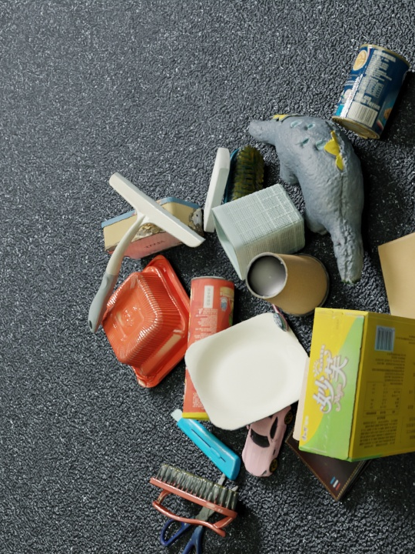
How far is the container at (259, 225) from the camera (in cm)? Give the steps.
Opposite edges: (222, 247), (297, 209)
Real size parallel to the image plane ≈ 12.3 cm
Size in the image = sqrt((297 - 222)^2 + (247 - 209)^2) = 84 px
Focal length ≈ 710 px
Depth = focal length * real size / size in the image = 710 * 12.3 / 84 = 104.0 cm
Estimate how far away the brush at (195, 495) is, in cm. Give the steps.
Opposite edges: (149, 481), (237, 515)
Real size parallel to the image plane ≈ 13.8 cm
Size in the image = sqrt((237 - 149)^2 + (515 - 481)^2) = 94 px
Depth = focal length * real size / size in the image = 710 * 13.8 / 94 = 104.2 cm
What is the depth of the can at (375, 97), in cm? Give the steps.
Opposite edges: (388, 49), (354, 133)
Real size parallel to the image plane ≈ 12.8 cm
Size in the image = sqrt((388 - 354)^2 + (133 - 49)^2) = 91 px
Depth = focal length * real size / size in the image = 710 * 12.8 / 91 = 99.9 cm
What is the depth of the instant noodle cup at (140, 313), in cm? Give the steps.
Opposite edges: (122, 282), (177, 363)
Real size parallel to the image plane ≈ 16.3 cm
Size in the image = sqrt((177 - 122)^2 + (363 - 282)^2) = 98 px
Depth = focal length * real size / size in the image = 710 * 16.3 / 98 = 118.1 cm
